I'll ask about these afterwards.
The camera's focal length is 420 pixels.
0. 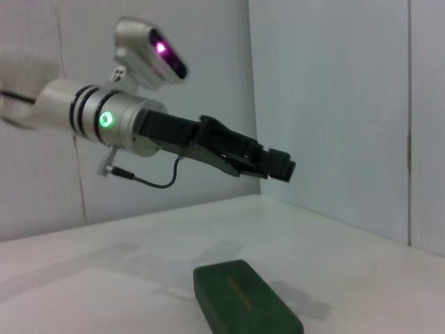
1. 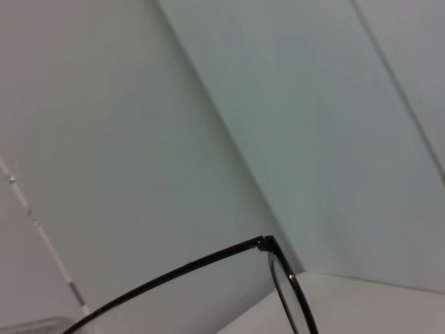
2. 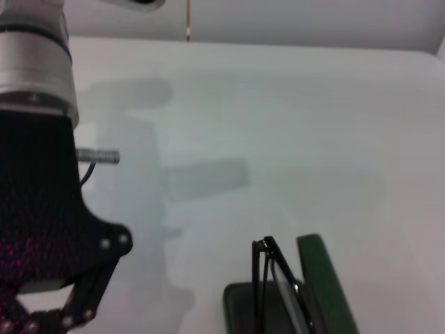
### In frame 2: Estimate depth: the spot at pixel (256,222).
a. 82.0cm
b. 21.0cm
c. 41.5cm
c. 41.5cm

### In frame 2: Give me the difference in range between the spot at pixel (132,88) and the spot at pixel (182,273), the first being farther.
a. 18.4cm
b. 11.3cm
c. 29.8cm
a. 18.4cm

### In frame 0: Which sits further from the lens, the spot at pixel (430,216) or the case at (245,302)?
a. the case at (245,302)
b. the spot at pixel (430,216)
b. the spot at pixel (430,216)

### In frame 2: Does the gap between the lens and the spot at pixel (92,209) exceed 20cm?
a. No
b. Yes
b. Yes

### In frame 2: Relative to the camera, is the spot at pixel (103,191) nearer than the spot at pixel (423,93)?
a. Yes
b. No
a. Yes

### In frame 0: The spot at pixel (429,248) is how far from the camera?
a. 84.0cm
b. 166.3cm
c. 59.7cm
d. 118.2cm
c. 59.7cm

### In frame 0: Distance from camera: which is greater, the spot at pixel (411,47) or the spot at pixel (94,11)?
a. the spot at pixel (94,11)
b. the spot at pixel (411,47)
a. the spot at pixel (94,11)

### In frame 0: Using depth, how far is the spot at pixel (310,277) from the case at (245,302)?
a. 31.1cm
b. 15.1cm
b. 15.1cm

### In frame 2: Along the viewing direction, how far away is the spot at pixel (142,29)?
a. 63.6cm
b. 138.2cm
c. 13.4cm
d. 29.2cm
a. 63.6cm

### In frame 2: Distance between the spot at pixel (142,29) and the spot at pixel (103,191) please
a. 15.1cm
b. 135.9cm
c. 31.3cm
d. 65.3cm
c. 31.3cm

